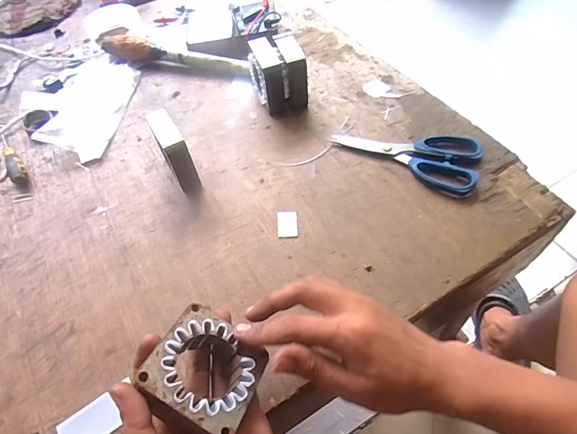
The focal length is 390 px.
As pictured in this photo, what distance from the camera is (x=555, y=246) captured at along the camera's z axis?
1.124m

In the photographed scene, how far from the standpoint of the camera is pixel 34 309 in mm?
407

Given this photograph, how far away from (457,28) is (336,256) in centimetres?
223.7

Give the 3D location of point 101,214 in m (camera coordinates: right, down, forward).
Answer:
(-0.226, -0.003, 0.471)

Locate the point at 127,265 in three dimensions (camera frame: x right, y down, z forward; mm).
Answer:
(-176, 53, 427)

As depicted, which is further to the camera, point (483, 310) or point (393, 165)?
point (483, 310)

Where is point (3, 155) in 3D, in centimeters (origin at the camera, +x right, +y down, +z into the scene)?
(-39.2, -8.4, 53.7)

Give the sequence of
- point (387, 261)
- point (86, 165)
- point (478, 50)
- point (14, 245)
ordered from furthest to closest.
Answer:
point (478, 50), point (86, 165), point (14, 245), point (387, 261)

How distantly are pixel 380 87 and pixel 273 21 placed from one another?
205mm

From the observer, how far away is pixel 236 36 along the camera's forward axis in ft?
2.015

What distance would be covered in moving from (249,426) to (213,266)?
179mm

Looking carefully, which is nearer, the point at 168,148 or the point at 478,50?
the point at 168,148

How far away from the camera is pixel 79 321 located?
15.58 inches

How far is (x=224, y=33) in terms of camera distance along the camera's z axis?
2.031ft

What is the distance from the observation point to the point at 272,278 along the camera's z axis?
0.404 metres

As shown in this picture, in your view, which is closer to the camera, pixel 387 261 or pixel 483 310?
pixel 387 261

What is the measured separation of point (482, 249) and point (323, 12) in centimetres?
227.1

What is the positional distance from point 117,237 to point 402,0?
2.299m

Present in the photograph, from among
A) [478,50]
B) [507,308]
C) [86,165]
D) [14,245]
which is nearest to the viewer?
[14,245]

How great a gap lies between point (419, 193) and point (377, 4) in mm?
2200

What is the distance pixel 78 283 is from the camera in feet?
1.382

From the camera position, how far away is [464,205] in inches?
17.20

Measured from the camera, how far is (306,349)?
0.271 metres
